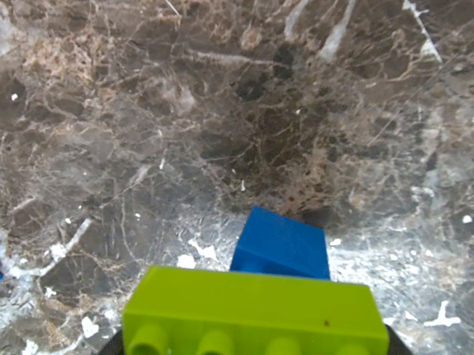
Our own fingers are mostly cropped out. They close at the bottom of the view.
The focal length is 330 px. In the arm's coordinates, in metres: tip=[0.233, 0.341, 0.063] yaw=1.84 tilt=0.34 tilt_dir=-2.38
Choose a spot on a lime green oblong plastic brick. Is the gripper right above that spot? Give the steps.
Lime green oblong plastic brick: at (254, 322)
Going straight down, the gripper lands at: (254, 344)
Offset right in the picture ≈ 0.003 m
Offset up in the picture ≈ 0.017 m
Picture right, in the arm's axes = (cos(yaw), sin(yaw)) = (cos(1.84), sin(1.84)) = (-0.266, 0.964)
Picture up, in the arm's axes = (-sin(yaw), cos(yaw)) = (-0.964, -0.266)
Move = offset right × picture right + offset up × picture up = 0.003 × (-0.266, 0.964) + 0.017 × (-0.964, -0.266) = (-0.017, -0.002) m
New position = tip + move = (0.233, 0.341) + (-0.017, -0.002) = (0.216, 0.339) m
Distance to move = √((-0.017)² + (-0.002)²) = 0.017 m
Lined up (within 0.02 m)? 0.017 < 0.02, so yes
